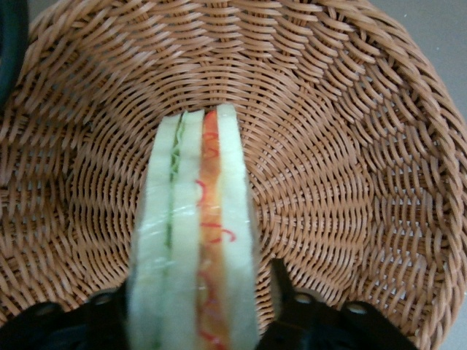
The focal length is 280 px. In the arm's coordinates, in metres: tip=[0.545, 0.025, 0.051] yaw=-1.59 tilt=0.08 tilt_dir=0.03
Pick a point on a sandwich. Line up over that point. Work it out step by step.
Sandwich: at (198, 219)
Spot straight below the gripper: (214, 269)
Gap right in the image ~ -0.004 m
Gap up in the image ~ 0.038 m
Image right, in the arm's axes = (cos(yaw), sin(yaw)) = (cos(-1.59), sin(-1.59)) = (-0.019, -1.000)
Image up, in the arm's axes = (-sin(yaw), cos(yaw)) = (1.000, -0.019)
Move = gap right * image right + gap up * image up = -0.004 * (-0.019, -1.000) + 0.038 * (1.000, -0.019) = (0.038, 0.003) m
New position = tip + move = (0.545, 0.025) + (0.038, 0.003) = (0.583, 0.028) m
Distance to move = sqrt(0.038**2 + 0.003**2) = 0.038 m
Lined up to begin with (within 0.02 m)? 0.038 >= 0.02, so no
